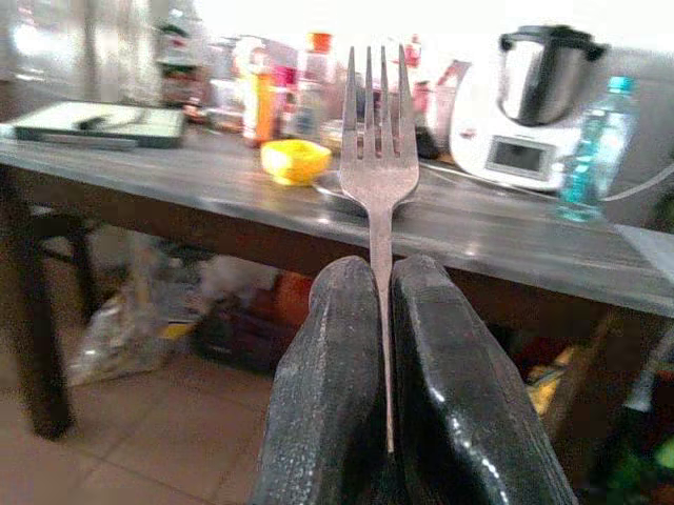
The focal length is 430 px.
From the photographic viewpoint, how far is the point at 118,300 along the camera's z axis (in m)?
1.250

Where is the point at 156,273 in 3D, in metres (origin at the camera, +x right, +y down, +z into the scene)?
(-0.504, 0.079, 1.190)

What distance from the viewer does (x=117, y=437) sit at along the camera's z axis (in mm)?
1033

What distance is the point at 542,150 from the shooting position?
2.760 feet

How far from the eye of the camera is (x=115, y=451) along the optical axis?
99.8 cm

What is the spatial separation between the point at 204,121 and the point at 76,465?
2.801 ft

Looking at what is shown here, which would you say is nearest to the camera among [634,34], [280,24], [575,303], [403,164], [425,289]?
[425,289]

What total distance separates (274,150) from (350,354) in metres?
0.627

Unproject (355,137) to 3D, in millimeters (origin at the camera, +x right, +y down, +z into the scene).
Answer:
(6, -34, 134)

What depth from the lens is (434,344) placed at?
2.53 inches

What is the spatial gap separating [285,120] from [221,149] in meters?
0.233

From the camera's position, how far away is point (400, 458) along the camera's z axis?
71 millimetres

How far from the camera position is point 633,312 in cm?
48.9

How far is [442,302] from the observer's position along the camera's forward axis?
2.88 inches

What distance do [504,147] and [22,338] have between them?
1073 millimetres

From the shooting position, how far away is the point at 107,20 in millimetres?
1208

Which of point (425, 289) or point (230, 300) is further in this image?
point (230, 300)

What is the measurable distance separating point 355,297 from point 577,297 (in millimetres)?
509

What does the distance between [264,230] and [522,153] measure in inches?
22.35

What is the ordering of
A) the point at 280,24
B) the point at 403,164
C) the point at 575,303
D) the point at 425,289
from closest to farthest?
1. the point at 425,289
2. the point at 403,164
3. the point at 575,303
4. the point at 280,24

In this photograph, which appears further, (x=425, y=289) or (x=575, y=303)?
(x=575, y=303)

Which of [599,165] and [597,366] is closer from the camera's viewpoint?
[597,366]

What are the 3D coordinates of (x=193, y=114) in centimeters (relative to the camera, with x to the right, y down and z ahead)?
(-35.9, -32.8, 106.7)
